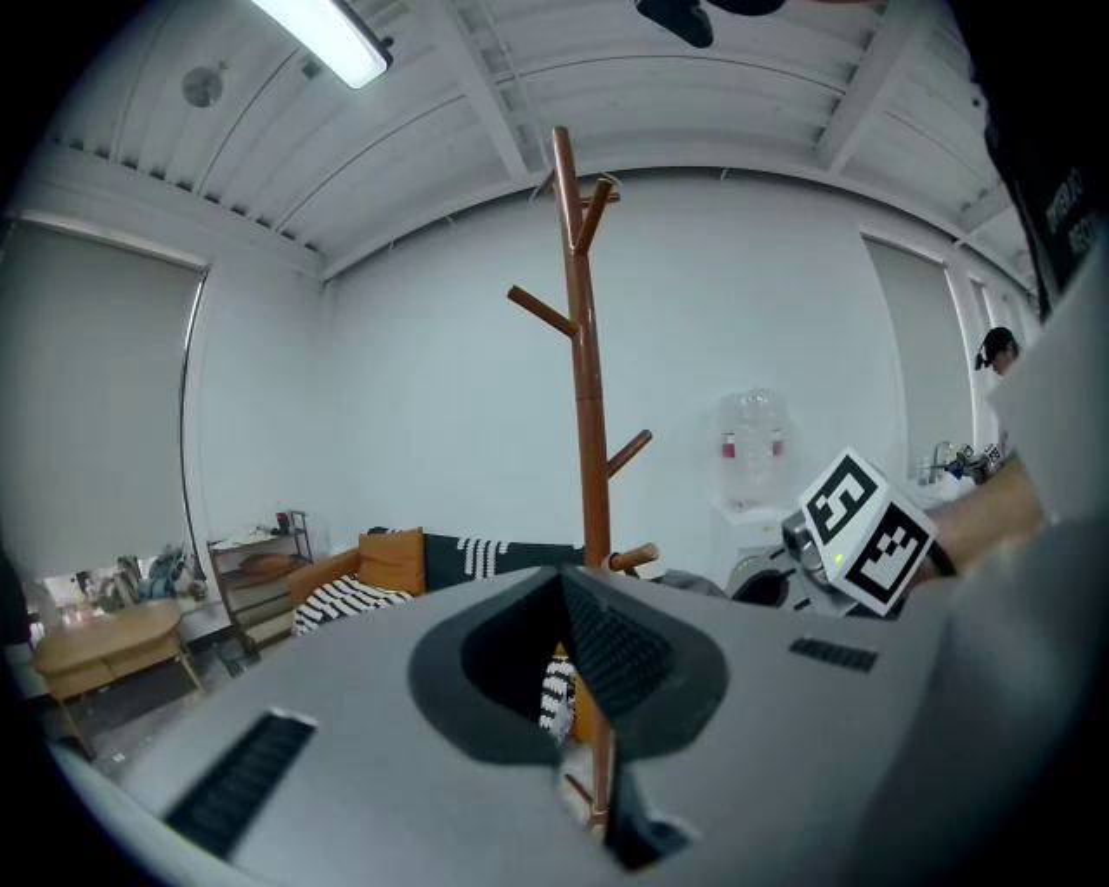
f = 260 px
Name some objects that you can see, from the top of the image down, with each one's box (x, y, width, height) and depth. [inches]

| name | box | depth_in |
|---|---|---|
| brown wooden coat rack | [508, 126, 150, 702] | 11.4 |
| sofa | [289, 527, 302, 214] | 52.3 |
| orange cushion | [359, 528, 67, 68] | 50.9 |

